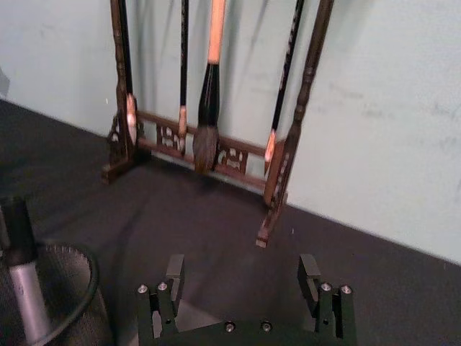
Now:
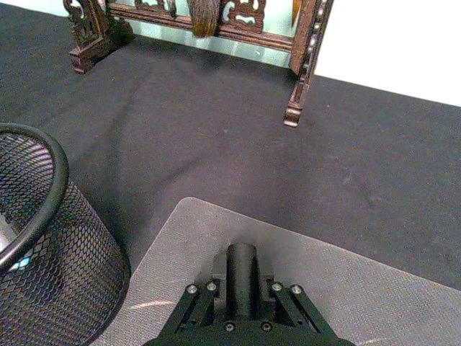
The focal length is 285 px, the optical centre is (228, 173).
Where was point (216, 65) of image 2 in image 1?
[211, 188]
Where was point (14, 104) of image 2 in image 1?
[51, 204]
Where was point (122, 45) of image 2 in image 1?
[142, 163]
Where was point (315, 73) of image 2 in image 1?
[286, 203]
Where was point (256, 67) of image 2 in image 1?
[241, 193]
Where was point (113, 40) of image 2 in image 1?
[135, 160]
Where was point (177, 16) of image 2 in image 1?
[185, 155]
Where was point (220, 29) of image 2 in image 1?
[215, 168]
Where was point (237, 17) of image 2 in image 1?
[227, 163]
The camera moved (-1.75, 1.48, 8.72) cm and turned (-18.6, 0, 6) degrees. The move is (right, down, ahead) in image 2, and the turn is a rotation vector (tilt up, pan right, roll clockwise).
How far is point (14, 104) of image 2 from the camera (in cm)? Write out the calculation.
In image 1: (51, 204)
Lens distortion: small
Corrected for the turn = (51, 204) rotated by (18.6, 0, -6) degrees = (49, 129)
Shift in x = 49 − 14 = 35 px
Pixels from centre = 49 − 228 = -179 px
Depth = (focal length × move right − pixels from centre × move ahead) ÷ shift = (285 × (-1.75) − (-179) × 8.72) ÷ 35 = (-498.75 − (-1560.88)) ÷ 35 = 1062.13 ÷ 35 = 30.3 cm
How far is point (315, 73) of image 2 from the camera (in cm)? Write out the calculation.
In image 1: (286, 203)
Lens distortion: small
Corrected for the turn = (286, 203) rotated by (18.6, 0, -6) degrees = (285, 103)
Shift in x = 285 − 315 = -30 px
Pixels from centre = 285 − 228 = 57 px
Depth = (focal length × move right − pixels from centre × move ahead) ÷ shift = (285 × (-1.75) − 57 × 8.72) ÷ (-30) = (-498.75 − 497.04) ÷ (-30) = -995.79 ÷ (-30) = 33.2 cm
